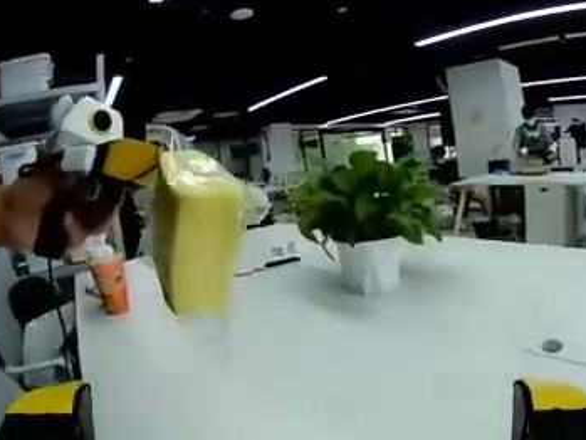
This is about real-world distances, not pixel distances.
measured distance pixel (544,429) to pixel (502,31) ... 523.9 cm
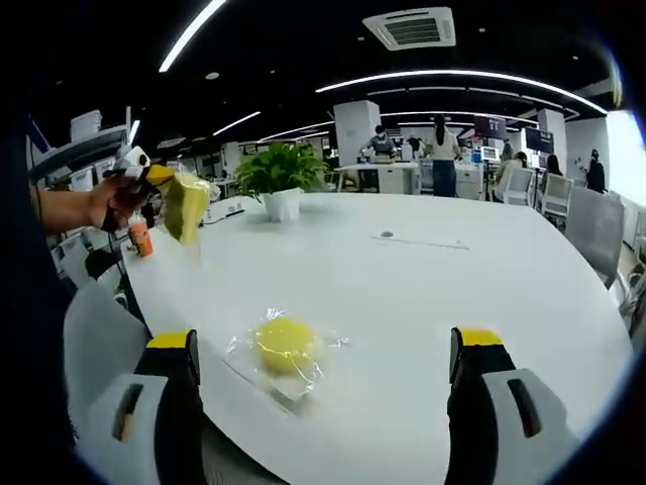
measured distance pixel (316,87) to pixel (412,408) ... 489.9 cm
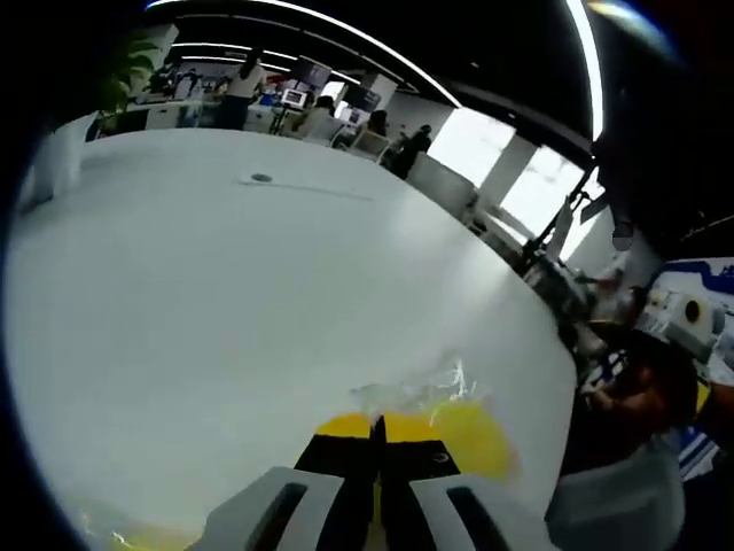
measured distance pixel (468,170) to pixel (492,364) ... 517.3 cm
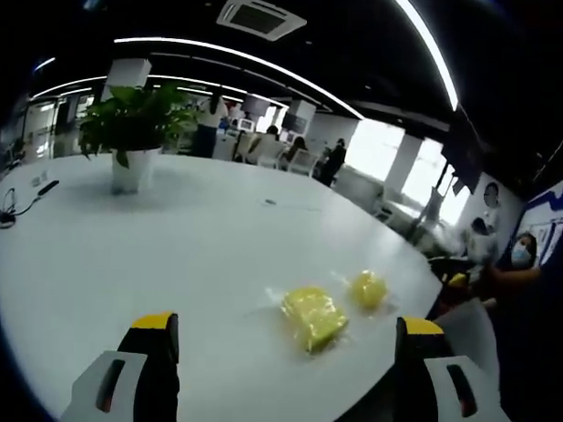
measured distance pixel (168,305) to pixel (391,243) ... 83.2 cm
